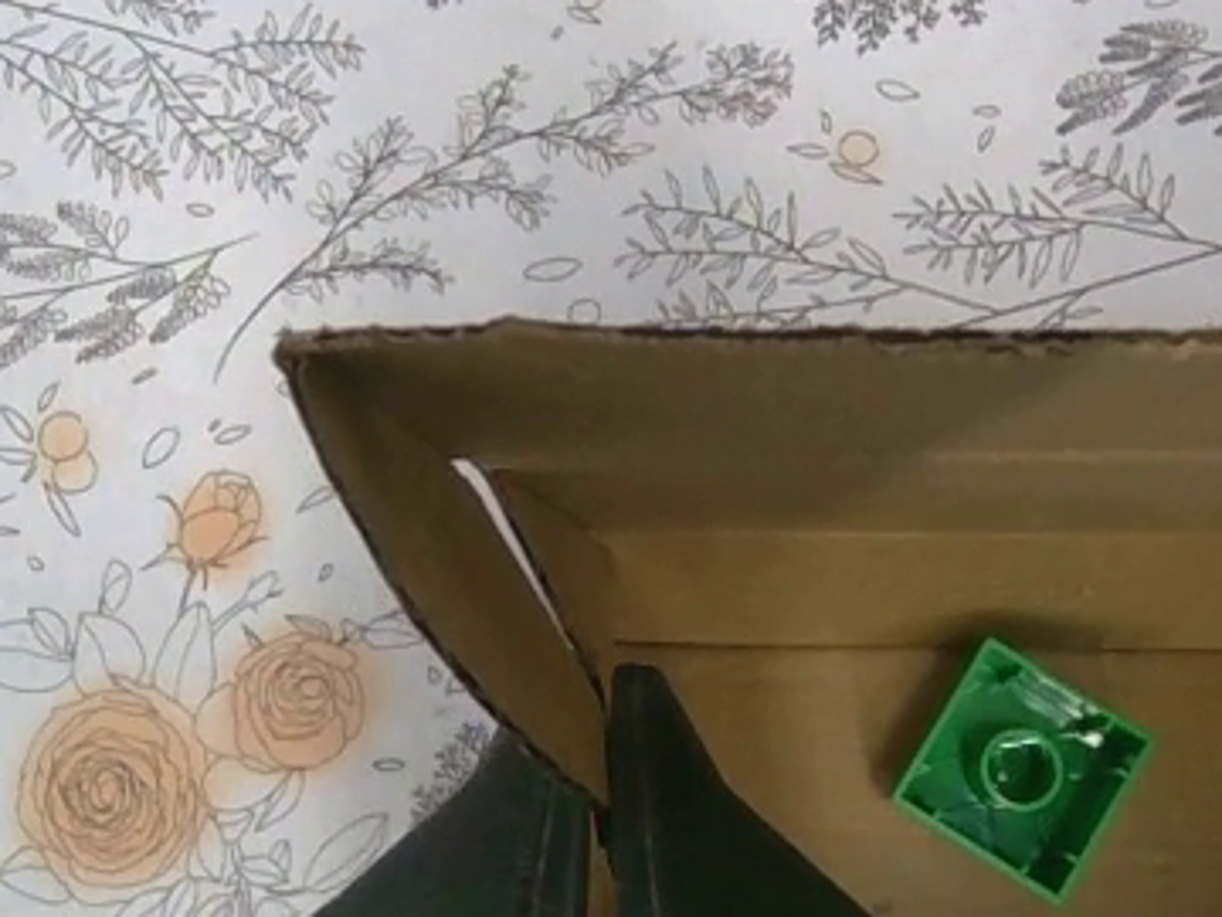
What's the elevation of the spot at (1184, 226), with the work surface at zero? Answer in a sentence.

It's 0.000 m up.

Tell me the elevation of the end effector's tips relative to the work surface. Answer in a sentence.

I'd estimate 0.126 m.

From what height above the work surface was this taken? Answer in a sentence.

The camera is at 0.275 m.

